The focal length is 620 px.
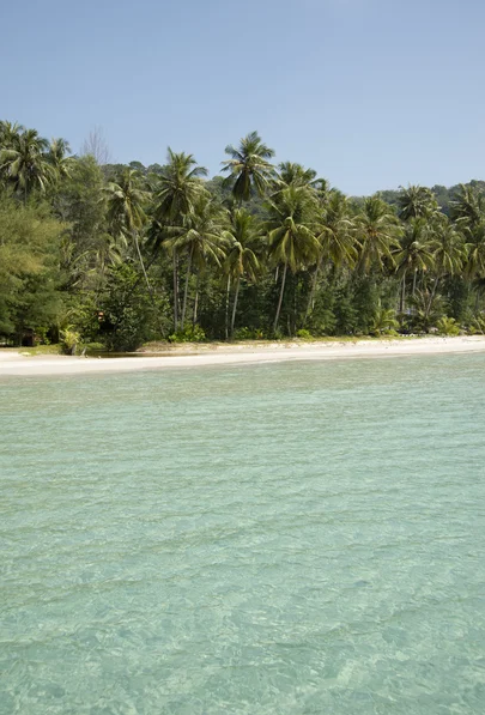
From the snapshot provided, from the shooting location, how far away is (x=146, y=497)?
715 cm

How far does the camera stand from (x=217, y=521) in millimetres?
6291

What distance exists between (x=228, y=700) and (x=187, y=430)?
7.97m

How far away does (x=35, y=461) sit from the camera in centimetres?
890

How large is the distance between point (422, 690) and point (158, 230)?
34770 millimetres

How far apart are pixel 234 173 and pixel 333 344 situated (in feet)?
43.4

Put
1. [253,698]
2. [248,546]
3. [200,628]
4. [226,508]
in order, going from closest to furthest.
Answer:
[253,698] < [200,628] < [248,546] < [226,508]

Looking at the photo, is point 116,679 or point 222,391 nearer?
point 116,679

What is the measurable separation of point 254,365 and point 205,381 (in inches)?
248

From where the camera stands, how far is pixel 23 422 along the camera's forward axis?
40.3 ft

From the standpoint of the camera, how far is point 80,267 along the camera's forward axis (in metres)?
39.0

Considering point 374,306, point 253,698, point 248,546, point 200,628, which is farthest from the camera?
point 374,306

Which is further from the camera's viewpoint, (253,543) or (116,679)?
(253,543)

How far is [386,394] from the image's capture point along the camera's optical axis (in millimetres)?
16624

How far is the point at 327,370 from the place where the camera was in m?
23.9

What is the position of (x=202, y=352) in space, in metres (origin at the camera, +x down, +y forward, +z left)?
(-0.25, 31.98, 2.02)

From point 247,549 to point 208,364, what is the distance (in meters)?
21.2

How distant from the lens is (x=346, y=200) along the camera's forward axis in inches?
1611

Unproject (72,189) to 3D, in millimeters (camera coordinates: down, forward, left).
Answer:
(-11694, 43542, 11859)

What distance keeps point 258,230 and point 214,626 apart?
33799 mm

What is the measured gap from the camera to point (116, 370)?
23437mm

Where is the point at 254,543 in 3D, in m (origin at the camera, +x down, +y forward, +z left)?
(1.69, 5.69, -0.11)

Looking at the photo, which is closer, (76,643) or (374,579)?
(76,643)
